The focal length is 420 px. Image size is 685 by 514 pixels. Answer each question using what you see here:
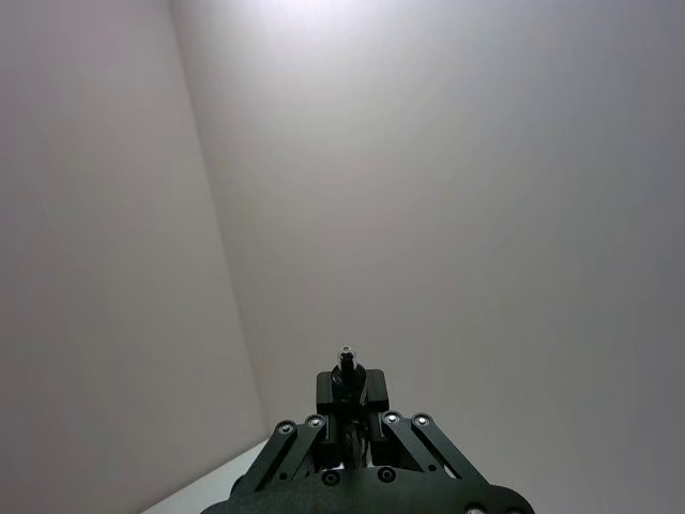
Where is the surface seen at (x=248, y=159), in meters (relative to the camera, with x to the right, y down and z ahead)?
(-0.177, -0.191, 0.817)

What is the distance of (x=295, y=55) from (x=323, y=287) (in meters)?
0.389

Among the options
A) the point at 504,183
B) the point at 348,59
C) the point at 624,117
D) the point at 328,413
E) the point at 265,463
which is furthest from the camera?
the point at 348,59

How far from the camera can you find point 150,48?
0.820 m

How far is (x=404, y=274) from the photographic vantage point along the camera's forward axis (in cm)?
62.7

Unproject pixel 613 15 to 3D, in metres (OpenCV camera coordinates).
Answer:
(0.261, -0.231, 0.400)

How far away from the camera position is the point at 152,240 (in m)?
0.809

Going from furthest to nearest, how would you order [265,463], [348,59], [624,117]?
[348,59] → [624,117] → [265,463]

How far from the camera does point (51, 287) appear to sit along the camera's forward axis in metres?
0.687

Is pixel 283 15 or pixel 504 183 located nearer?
pixel 504 183

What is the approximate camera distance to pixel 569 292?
474 mm

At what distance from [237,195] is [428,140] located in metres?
0.462

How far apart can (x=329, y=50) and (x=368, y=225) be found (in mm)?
269

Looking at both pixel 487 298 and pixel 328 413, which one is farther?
pixel 487 298

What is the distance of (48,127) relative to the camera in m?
0.691

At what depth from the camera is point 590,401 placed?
1.581 feet

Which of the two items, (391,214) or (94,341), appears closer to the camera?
(391,214)

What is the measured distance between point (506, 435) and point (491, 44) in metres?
0.495

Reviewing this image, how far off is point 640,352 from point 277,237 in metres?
0.587

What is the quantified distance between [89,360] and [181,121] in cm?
49.0

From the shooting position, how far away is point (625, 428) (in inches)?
18.16

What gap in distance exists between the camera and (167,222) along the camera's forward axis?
0.832 m

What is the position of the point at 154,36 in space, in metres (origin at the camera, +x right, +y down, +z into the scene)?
(-0.368, -0.437, 0.828)
